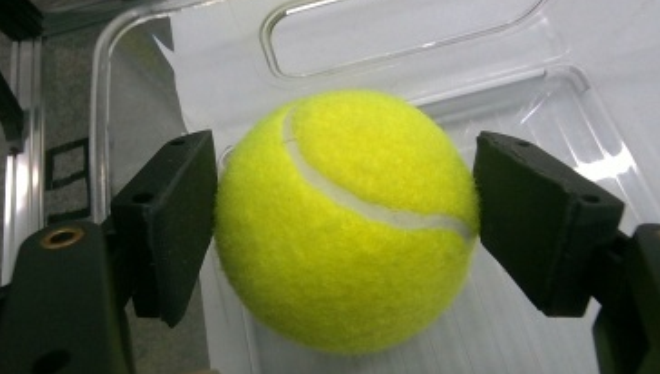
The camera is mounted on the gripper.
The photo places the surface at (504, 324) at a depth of 129 mm.
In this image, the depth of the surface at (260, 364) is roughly 130 mm.
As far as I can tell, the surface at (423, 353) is 127 mm from the camera.
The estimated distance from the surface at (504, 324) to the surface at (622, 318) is 65 mm.
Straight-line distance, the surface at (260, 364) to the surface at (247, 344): 8 mm.
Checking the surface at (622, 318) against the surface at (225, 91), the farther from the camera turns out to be the surface at (225, 91).
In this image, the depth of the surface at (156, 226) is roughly 69 mm.
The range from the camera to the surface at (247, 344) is 132 mm.
